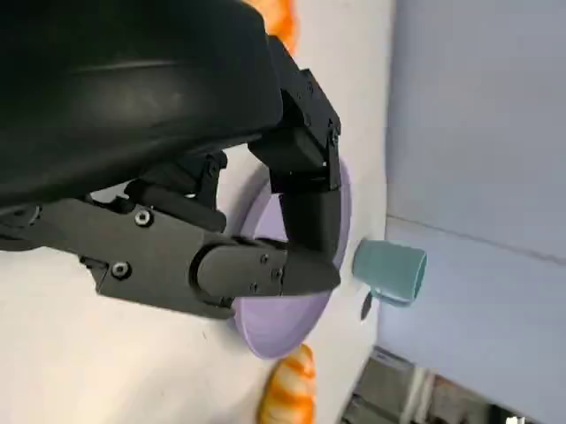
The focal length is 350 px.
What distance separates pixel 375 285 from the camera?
1.702 feet

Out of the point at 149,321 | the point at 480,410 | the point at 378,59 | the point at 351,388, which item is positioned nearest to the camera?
the point at 149,321

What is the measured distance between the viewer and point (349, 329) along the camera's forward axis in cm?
59.8

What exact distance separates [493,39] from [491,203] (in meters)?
0.218

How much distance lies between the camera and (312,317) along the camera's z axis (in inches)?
14.88

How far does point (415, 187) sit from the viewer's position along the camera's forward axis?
564 mm

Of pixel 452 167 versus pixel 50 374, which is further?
pixel 452 167

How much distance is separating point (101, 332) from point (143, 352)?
0.037 metres

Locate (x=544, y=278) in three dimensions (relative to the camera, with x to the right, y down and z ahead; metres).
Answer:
(0.368, 0.094, 0.495)

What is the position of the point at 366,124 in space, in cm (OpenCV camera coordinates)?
(10.3, -11.6, 45.6)

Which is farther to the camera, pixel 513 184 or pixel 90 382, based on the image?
pixel 513 184

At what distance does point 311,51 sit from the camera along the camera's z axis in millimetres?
297

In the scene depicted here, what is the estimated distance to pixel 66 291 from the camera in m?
0.157

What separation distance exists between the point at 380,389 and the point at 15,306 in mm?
3541

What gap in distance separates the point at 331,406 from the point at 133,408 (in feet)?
1.625

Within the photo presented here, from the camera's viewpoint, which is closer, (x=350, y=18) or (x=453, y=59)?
(x=350, y=18)

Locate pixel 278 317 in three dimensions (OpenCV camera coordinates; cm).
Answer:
(-1.0, 10.3, 34.5)

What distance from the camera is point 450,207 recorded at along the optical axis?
538 millimetres

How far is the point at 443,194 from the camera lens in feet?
1.762

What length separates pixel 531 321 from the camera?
53.3 cm

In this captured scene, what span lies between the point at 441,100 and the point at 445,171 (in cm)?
10.6

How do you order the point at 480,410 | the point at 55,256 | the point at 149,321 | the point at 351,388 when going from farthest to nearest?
the point at 480,410
the point at 351,388
the point at 149,321
the point at 55,256

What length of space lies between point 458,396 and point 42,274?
4.356 m
